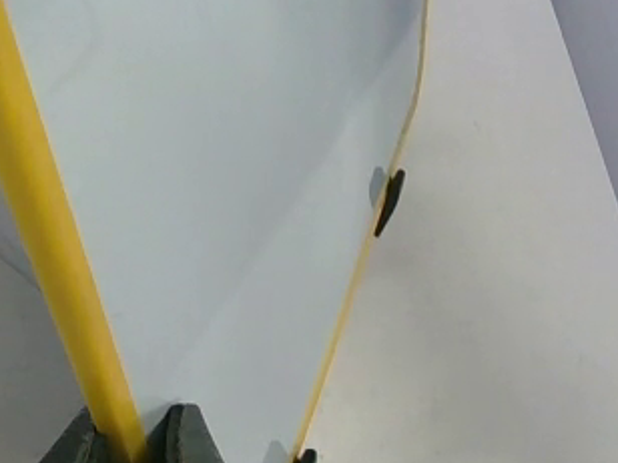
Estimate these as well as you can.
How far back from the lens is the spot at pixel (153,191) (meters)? 0.12m
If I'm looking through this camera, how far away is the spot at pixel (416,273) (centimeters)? 42cm
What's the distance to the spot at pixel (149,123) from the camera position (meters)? 0.12m
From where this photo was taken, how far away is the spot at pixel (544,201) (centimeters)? 61cm
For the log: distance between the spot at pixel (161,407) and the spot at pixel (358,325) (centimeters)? 23cm
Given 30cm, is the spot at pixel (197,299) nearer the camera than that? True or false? true
